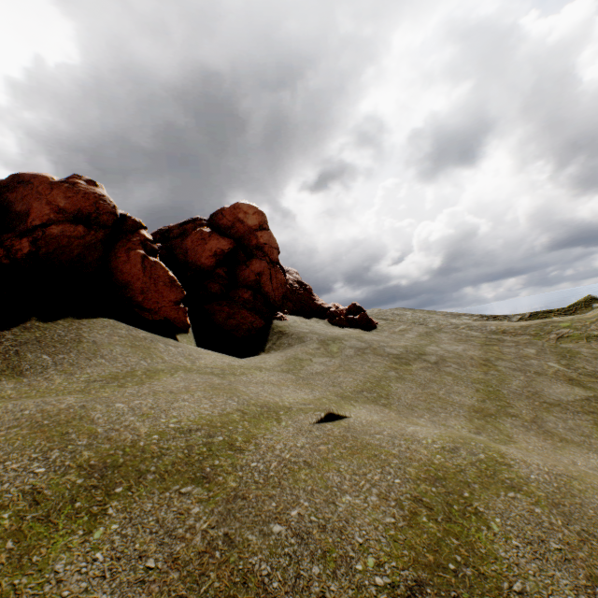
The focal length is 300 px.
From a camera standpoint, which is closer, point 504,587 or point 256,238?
point 504,587

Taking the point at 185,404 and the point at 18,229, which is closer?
the point at 185,404

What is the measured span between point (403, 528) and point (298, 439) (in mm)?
1884

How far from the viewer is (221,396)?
242 inches

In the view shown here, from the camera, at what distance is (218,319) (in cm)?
1539

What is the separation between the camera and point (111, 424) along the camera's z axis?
14.4ft

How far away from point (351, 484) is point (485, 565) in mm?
1565

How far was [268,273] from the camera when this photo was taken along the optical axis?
1975cm

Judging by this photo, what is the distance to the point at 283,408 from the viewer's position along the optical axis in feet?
19.9

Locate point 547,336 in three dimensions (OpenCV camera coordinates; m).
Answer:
(24.53, 3.74, 29.56)

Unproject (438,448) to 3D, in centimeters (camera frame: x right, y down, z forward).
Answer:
(247, 264, 529)

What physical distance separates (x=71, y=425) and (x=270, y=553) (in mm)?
3286

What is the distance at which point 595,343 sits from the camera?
26.0 m

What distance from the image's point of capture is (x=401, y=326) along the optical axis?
19969mm

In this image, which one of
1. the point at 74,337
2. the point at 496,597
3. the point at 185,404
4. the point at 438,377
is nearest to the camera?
the point at 496,597

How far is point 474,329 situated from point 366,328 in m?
22.6

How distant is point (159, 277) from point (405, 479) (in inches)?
408

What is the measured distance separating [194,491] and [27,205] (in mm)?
11270

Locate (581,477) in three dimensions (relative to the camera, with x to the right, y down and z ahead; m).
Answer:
(4.89, 3.09, 5.17)

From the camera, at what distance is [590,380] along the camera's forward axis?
12.5 meters

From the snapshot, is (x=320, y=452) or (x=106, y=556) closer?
(x=106, y=556)

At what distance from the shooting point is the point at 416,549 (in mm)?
3250

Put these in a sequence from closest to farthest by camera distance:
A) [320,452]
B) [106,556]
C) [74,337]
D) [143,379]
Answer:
[106,556] → [320,452] → [143,379] → [74,337]
